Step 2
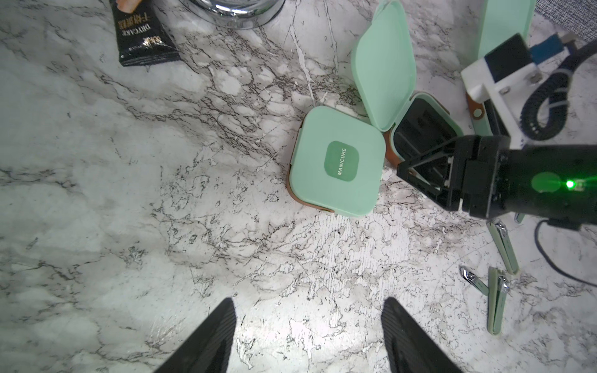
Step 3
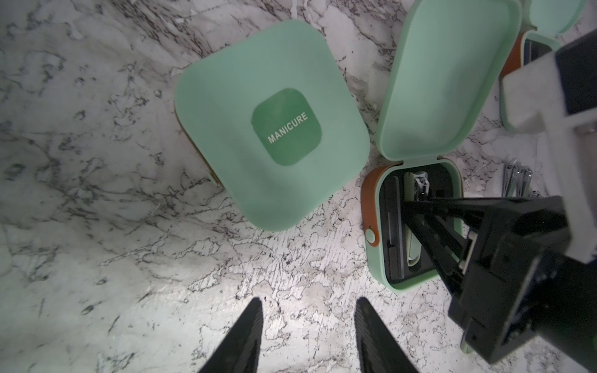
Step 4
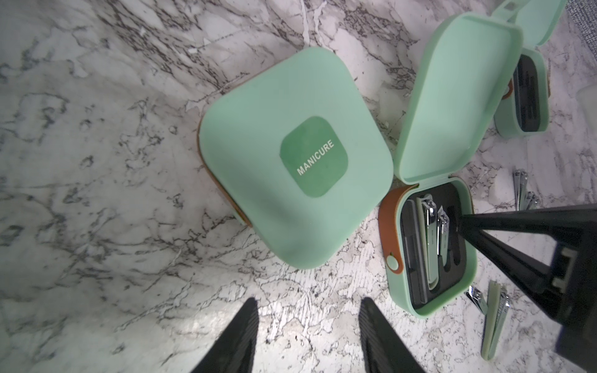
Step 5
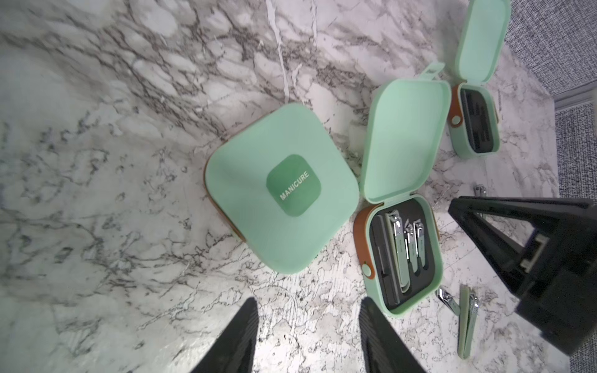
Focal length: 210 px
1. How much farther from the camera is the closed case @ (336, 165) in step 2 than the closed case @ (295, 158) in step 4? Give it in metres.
0.111
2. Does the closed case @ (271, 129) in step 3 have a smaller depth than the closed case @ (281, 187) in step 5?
yep
